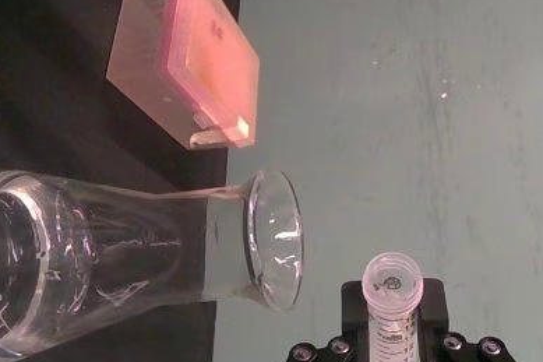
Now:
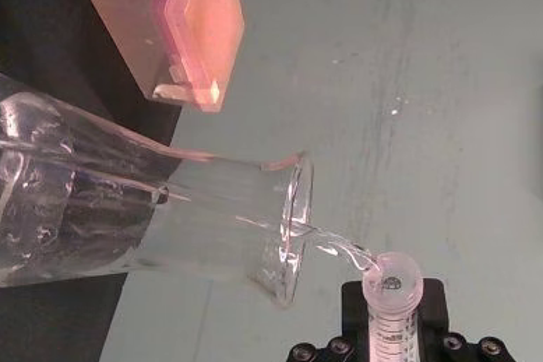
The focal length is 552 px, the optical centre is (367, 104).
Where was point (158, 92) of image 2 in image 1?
[194, 141]
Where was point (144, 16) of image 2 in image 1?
[154, 78]
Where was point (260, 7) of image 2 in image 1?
[292, 32]
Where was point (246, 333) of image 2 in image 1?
hidden
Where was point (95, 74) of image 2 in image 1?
[130, 142]
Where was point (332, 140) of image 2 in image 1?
[391, 138]
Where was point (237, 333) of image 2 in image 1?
hidden
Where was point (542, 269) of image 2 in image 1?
out of view
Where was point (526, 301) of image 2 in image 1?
out of view
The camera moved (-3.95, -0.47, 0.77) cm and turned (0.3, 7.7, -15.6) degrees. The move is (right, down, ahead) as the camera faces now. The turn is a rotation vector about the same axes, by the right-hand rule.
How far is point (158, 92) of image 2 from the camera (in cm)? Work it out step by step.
Same point in image 1: (194, 141)
Lens distortion: small
With the camera's turn undone = (194, 141) rotated by (-0.3, -7.7, 15.6) degrees = (105, 85)
Disparity in x = 105 - 158 = -53 px
Pixels from centre = 105 - 367 = -262 px
Depth = (focal length * move right - pixels from centre * move ahead) / disparity = (552 * (-3.95) - (-262) * 0.77) / (-53) = (-2180.4 - (-201.74)) / (-53) = -1978.66 / (-53) = 37.3 cm
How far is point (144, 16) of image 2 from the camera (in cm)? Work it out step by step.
Same point in image 1: (154, 78)
Lens distortion: small
With the camera's turn undone = (154, 78) rotated by (-0.3, -7.7, 15.6) degrees = (80, 9)
Disparity in x = 80 - 144 = -64 px
Pixels from centre = 80 - 367 = -287 px
Depth = (focal length * move right - pixels from centre * move ahead) / disparity = (552 * (-3.95) - (-287) * 0.77) / (-64) = (-2180.4 - (-220.99)) / (-64) = -1959.41 / (-64) = 30.6 cm
